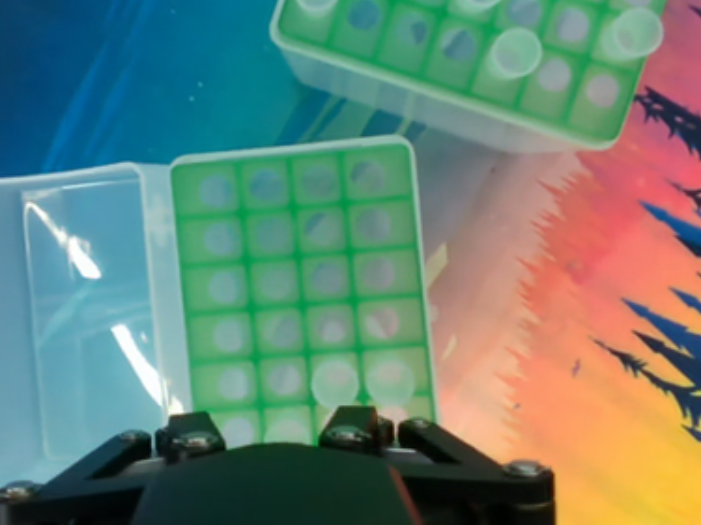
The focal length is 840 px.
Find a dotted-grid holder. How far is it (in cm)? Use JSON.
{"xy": [300, 253], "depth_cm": 29.3}
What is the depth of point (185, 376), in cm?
29.8
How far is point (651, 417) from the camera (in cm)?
41.9
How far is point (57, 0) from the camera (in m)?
0.43
